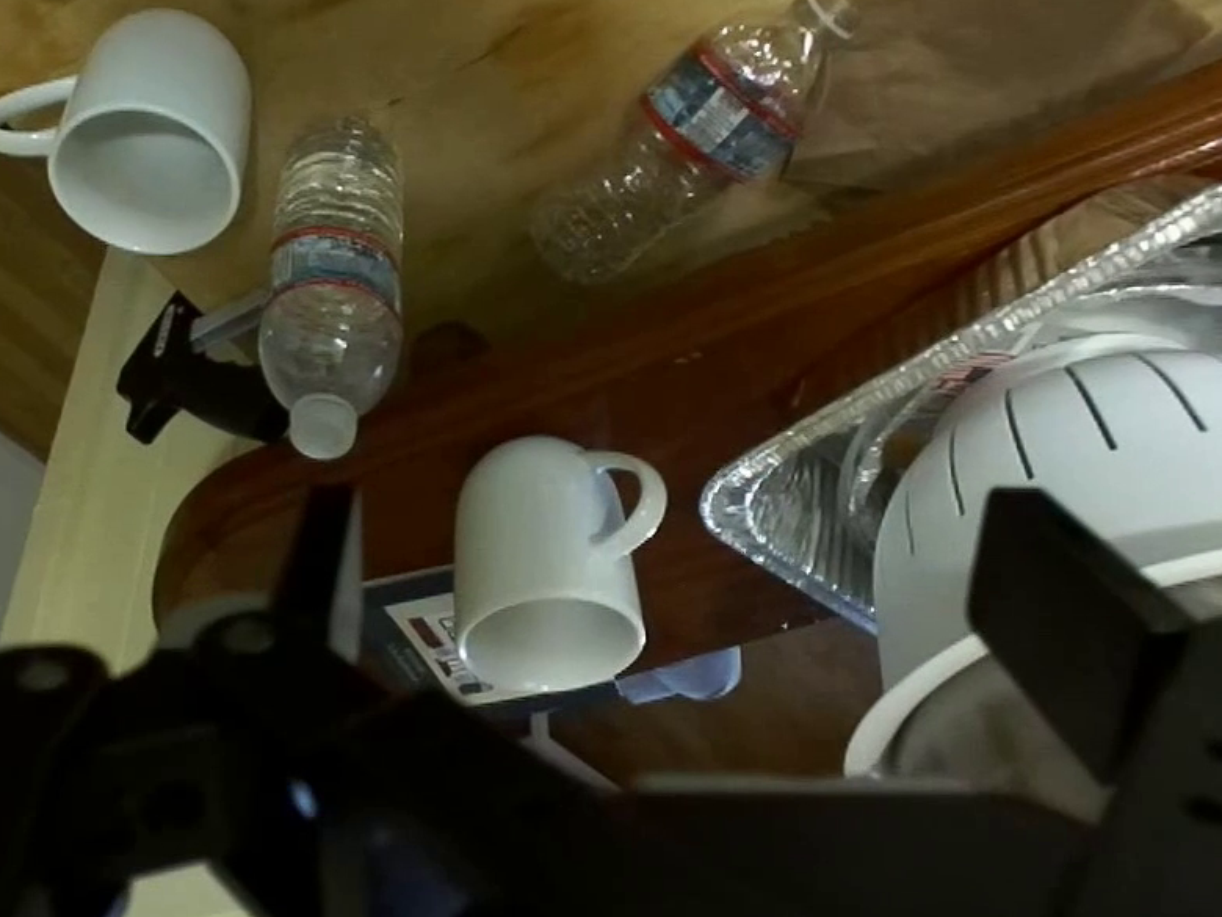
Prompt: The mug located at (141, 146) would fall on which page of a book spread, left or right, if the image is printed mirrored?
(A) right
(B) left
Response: A

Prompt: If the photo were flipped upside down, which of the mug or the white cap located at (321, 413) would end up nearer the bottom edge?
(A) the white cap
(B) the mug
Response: B

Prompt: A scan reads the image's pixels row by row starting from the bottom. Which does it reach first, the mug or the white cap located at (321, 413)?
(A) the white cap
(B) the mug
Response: A

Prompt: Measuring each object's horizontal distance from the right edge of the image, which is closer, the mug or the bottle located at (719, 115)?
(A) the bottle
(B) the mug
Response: A

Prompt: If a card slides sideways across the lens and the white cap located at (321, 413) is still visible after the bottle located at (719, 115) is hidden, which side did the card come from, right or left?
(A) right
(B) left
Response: A

